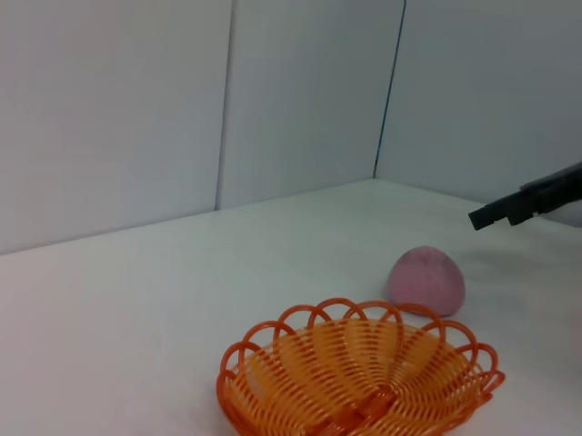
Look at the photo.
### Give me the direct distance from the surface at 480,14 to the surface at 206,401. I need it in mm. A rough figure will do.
682 millimetres

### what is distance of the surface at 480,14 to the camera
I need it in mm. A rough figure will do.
774 millimetres

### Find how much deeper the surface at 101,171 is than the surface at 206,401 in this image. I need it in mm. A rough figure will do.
201 millimetres

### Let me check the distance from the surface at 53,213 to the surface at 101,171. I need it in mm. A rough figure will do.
57 millimetres

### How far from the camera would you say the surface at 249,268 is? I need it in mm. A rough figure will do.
493 millimetres

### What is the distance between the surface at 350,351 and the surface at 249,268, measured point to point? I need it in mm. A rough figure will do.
170 millimetres

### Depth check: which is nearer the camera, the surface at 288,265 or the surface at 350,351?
The surface at 350,351

